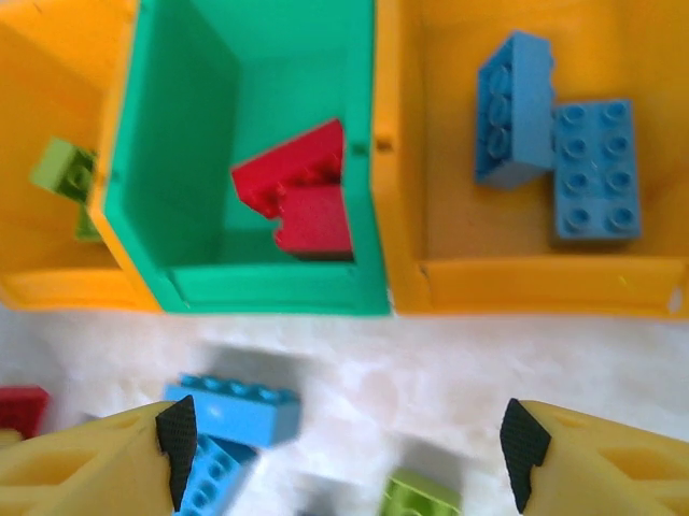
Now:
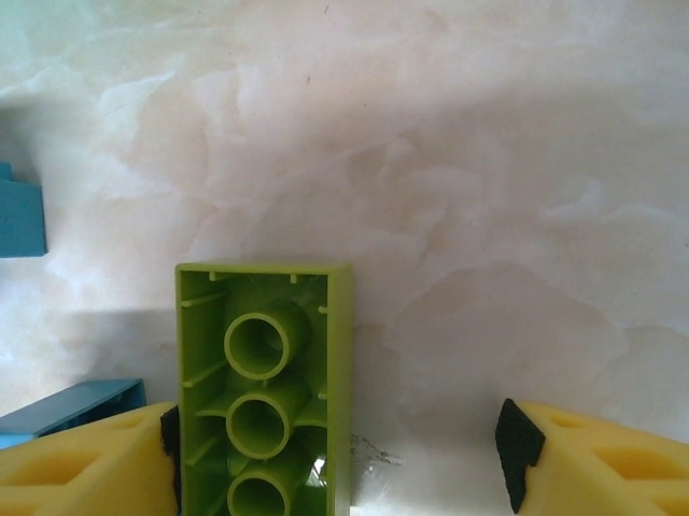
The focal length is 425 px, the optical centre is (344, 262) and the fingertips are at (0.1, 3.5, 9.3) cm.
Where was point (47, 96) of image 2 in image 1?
[316, 357]
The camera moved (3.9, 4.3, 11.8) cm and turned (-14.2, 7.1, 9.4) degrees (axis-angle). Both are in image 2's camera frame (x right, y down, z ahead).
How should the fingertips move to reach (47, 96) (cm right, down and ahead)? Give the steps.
Match in image 1: (316, 357)
Lens distortion: small
With the camera's turn undone = (316, 357) rotated by (14.2, -7.1, -9.4) degrees = (271, 259)
Shift in x = 271 − 47 = 224 px
Pixels from centre = 271 − 344 = -73 px
Depth = (focal length × move right − pixels from centre × move ahead) ÷ shift = (425 × 3.9 − (-73) × 11.8) ÷ 224 = (1657.5 − (-861.4)) ÷ 224 = 2518.9 ÷ 224 = 11.2 cm
Right of the camera = (x − centre x) × depth ÷ focal length = (47 − 344) × 11.2 ÷ 425 = -7.8 cm
Down from the camera = (y − centre y) × depth ÷ focal length = (96 − 262) × 11.2 ÷ 425 = -4.4 cm
From the fingertips = (right, down, depth) − fingertips = (-7.8, -4.4, 11.2) − (0.1, 3.5, 9.3) = (-7.9, -7.9, 1.9) cm
Between the fingers? no
